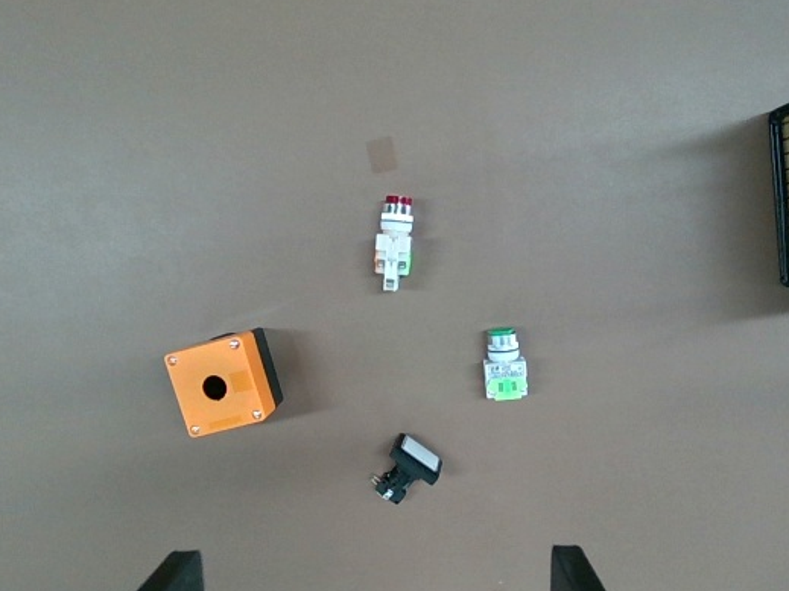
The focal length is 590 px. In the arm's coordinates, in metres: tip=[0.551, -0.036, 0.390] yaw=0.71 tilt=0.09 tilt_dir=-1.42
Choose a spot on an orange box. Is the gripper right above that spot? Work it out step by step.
Orange box: at (222, 377)
Spot straight below the gripper: (428, 335)
Gap right in the picture ≈ -0.173 m
Gap up in the picture ≈ -0.024 m
Picture right, in the arm's axes = (cos(yaw), sin(yaw)) = (cos(0.71), sin(0.71)) = (0.758, 0.652)
Picture up, in the arm's axes = (-sin(yaw), cos(yaw)) = (-0.652, 0.758)
Move = gap right · picture right + gap up · picture up = -0.173 · (0.758, 0.652) + (-0.024) · (-0.652, 0.758) = (-0.115, -0.131) m
Goal = tip + move = (0.551, -0.036) + (-0.115, -0.131) = (0.436, -0.167) m
Length of the move = √((-0.115)² + (-0.131)²) = 0.174 m
Lined up (within 0.02 m)? 0.174 ≥ 0.02, so no
